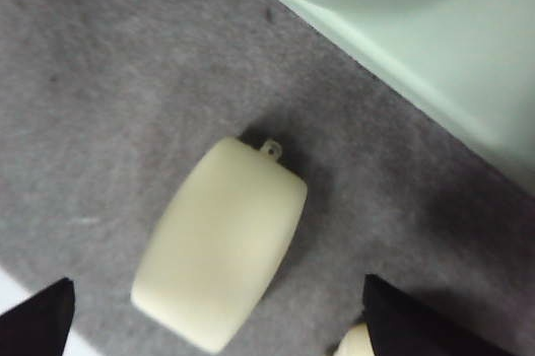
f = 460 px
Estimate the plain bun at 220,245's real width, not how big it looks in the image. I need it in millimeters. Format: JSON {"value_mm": 36}
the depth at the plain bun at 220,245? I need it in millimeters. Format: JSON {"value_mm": 127}
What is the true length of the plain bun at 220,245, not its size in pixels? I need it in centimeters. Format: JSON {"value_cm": 6.8}
